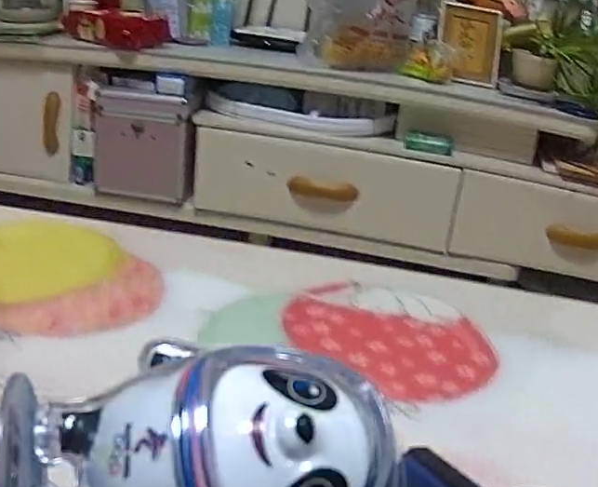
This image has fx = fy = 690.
The estimated depth of the surface at <124, 90> from the camera is 1.4 metres.
Comparing the surface at <317, 272> with the surface at <231, 398>, the nearer to the camera is the surface at <231, 398>.
The segment joining the surface at <347, 445> and the surface at <33, 34> has a length of 1.5 metres.
The camera is separated from the surface at <329, 131> by 1.4 metres.
